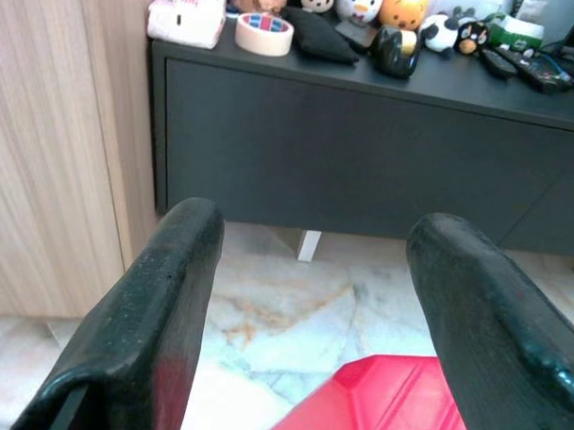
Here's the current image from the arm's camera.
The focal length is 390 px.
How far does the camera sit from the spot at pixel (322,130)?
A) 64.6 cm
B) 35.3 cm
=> A
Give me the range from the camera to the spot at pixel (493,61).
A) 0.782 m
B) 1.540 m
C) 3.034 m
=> A
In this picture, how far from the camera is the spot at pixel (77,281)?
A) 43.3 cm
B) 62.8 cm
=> B
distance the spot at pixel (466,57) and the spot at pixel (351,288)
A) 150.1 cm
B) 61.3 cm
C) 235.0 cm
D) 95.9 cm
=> B
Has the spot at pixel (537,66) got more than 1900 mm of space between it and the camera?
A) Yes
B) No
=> B
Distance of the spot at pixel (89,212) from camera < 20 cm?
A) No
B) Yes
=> A
